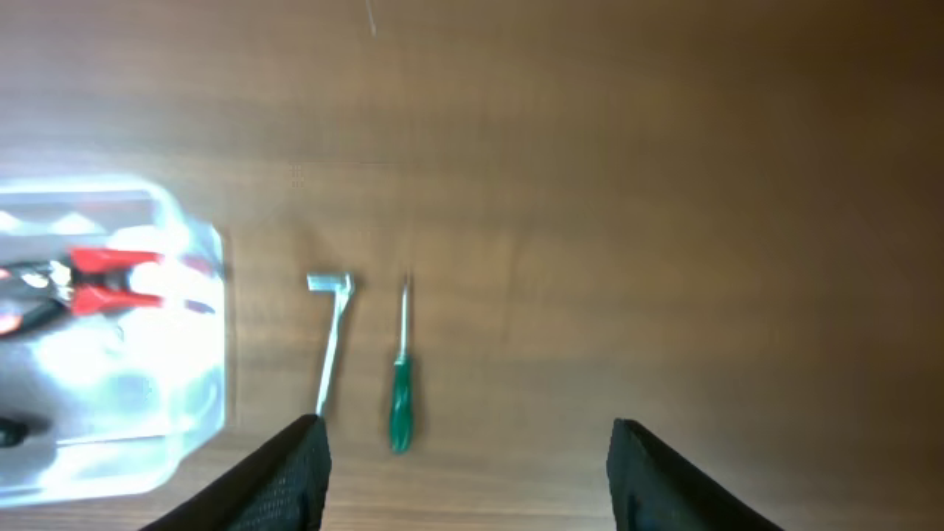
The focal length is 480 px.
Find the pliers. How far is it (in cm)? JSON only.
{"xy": [74, 285], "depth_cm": 35.9}
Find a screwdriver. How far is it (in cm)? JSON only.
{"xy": [401, 406], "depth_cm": 36.4}
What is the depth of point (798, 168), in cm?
42.9
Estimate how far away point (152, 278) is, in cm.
37.6
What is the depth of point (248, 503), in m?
0.062
